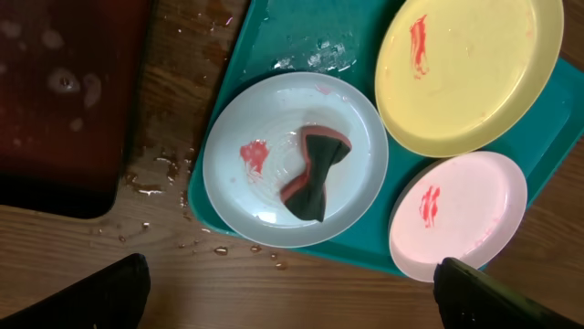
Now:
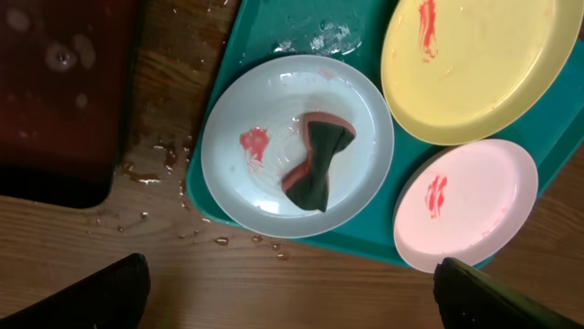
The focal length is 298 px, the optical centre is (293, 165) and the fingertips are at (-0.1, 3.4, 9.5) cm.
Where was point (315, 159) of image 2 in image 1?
[313, 171]
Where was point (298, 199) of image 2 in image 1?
[297, 210]
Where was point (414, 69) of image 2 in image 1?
[407, 85]
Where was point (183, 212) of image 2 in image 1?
[184, 222]
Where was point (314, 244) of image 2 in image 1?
[312, 253]
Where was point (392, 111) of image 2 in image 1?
[386, 125]
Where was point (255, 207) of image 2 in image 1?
[255, 218]
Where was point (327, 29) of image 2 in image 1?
[323, 48]
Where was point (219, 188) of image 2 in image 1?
[219, 199]
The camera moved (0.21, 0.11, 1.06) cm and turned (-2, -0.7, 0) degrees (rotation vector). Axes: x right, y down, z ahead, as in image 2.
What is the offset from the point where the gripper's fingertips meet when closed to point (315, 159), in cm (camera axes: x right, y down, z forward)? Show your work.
Match in image 1: (313, 171)
Lens distortion: small
With the camera's turn undone = (313, 171) rotated by (2, 0.7, 0) degrees = (317, 161)
Disparity in x = 317 - 315 = 2 px, too small to triangulate
Depth by eye: about 27.9 cm
Right of the camera = (x - centre x) * depth / focal length = (315 - 293) * 27.9 / 298 = 2.1 cm
Down from the camera = (y - centre y) * depth / focal length = (159 - 165) * 27.9 / 298 = -0.6 cm
Offset = (right, down, depth) - fingertips = (2.1, -0.6, 27.9) - (-0.1, 3.4, 9.5) = (2.2, -4.0, 18.4) cm
Would closing now pinch that exact spot? no
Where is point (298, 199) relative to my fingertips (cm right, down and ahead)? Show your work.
Match in image 1: (297, 210)
Lens distortion: small
With the camera's turn undone = (297, 210) rotated by (2, 0.7, 0) degrees = (301, 199)
Disparity in x = 301 - 298 = 3 px, too small to triangulate
Depth by eye: about 28.9 cm
Right of the camera = (x - centre x) * depth / focal length = (298 - 293) * 28.9 / 298 = 0.5 cm
Down from the camera = (y - centre y) * depth / focal length = (199 - 165) * 28.9 / 298 = 3.3 cm
Offset = (right, down, depth) - fingertips = (0.5, 3.3, 28.9) - (-0.1, 3.4, 9.5) = (0.6, -0.1, 19.4) cm
Would closing now pinch that exact spot? no
